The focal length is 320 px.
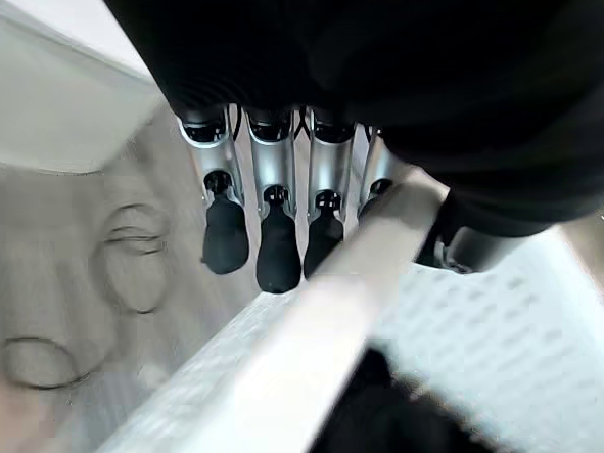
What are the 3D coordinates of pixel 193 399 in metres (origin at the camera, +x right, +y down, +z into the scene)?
(-0.044, 0.070, 0.127)

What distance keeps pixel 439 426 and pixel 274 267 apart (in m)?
0.148

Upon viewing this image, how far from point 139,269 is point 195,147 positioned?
73.3 cm

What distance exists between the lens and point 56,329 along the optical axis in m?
0.576

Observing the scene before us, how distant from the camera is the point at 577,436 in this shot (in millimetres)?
150

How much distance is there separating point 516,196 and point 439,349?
0.122m

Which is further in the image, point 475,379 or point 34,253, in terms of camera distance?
point 34,253

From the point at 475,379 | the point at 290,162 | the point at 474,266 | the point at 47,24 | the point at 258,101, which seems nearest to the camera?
the point at 258,101

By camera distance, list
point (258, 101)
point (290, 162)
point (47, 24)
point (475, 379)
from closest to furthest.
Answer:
point (258, 101) → point (290, 162) → point (475, 379) → point (47, 24)

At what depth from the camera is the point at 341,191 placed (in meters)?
0.126

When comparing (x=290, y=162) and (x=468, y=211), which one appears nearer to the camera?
(x=468, y=211)

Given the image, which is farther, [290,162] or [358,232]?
[290,162]

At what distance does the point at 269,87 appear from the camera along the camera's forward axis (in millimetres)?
68

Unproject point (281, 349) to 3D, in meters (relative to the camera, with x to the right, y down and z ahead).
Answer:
(-0.005, 0.029, 0.075)

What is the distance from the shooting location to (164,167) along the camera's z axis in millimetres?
985

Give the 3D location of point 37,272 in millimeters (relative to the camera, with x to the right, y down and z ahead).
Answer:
(-496, 87, 606)

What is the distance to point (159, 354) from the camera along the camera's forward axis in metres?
0.671

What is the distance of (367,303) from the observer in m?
0.084

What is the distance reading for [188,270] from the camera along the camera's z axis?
0.837 meters

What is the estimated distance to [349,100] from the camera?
0.203ft

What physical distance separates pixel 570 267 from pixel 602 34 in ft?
0.355

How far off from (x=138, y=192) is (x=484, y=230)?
92.7cm

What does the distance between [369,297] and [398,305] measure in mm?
82
